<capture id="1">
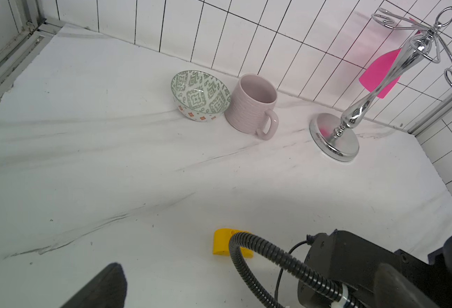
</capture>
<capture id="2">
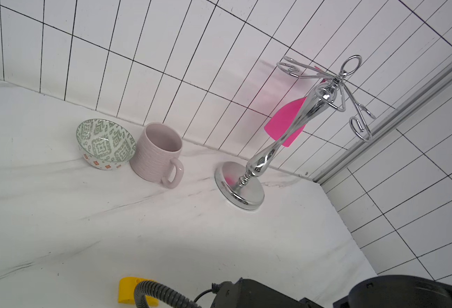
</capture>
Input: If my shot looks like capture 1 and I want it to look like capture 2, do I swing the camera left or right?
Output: right
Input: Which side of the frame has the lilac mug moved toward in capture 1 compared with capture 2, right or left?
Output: right
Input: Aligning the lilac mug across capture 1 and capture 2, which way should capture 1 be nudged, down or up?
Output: down
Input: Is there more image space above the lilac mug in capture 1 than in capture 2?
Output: no
